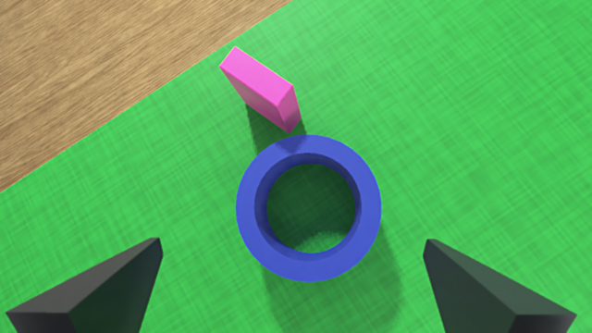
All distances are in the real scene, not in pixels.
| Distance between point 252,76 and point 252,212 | 95 mm |
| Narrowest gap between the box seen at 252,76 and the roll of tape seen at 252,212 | 16 mm |
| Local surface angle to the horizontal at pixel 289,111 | 90° |
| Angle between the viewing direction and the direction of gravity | 11° |
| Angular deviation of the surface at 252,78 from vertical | 90° |
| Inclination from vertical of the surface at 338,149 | 90° |
